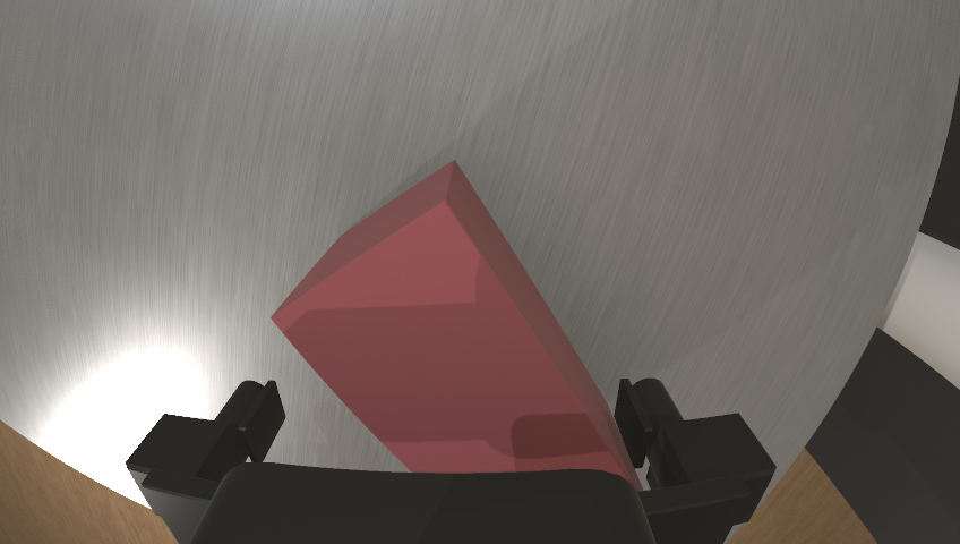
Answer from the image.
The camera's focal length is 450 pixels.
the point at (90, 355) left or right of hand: Left.
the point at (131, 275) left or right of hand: Left.
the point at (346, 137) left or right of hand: Left.
